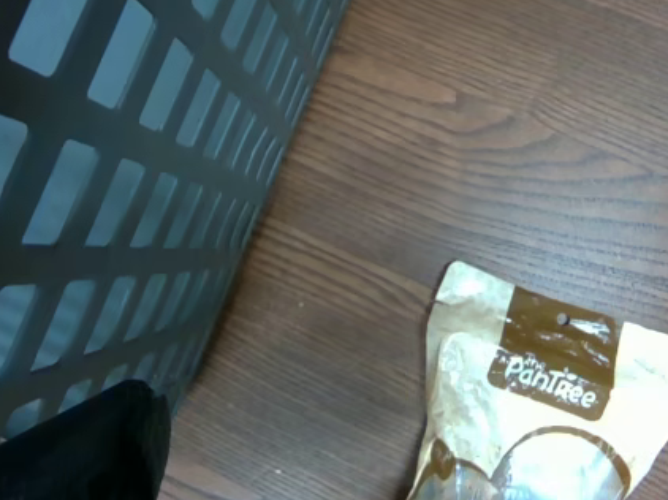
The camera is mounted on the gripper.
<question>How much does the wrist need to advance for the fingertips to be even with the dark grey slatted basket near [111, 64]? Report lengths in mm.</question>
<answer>58 mm</answer>
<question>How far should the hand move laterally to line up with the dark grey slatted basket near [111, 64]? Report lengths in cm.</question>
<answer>7.1 cm to the left</answer>
